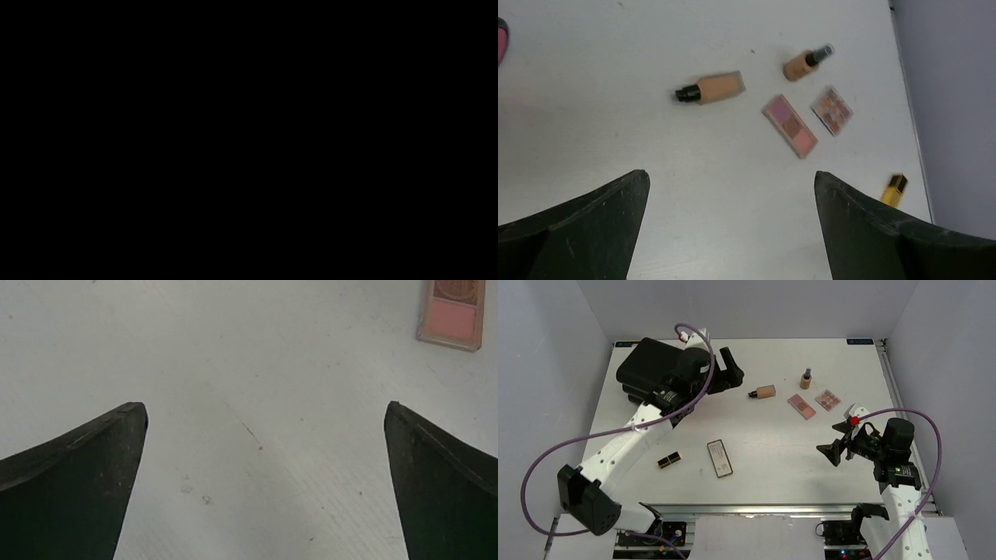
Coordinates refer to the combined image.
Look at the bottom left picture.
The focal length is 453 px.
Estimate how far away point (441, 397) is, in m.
0.324
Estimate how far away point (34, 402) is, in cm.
31.3
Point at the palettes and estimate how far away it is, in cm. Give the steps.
Position in the image: (453, 286)
Opposite edges: (426, 284), (483, 292)
Apparent size = sqrt((483 - 426)^2 + (292 - 284)^2) = 58 px
Actual size ≈ 4.4 cm
Depth = focal length * actual size / apparent size = 453 * 4.4 / 58 = 34.4 cm
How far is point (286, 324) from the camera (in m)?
0.342
